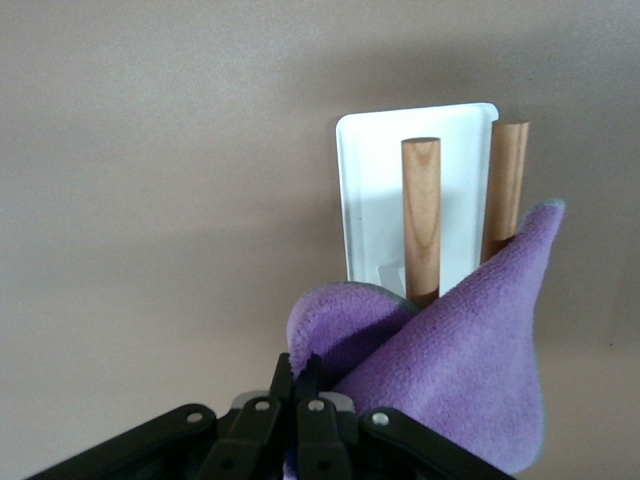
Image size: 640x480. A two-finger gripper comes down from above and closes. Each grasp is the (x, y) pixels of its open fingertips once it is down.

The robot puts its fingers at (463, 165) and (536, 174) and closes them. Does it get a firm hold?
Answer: No

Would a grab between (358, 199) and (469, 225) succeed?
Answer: Yes

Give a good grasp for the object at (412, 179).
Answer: [[374, 211], [453, 205]]

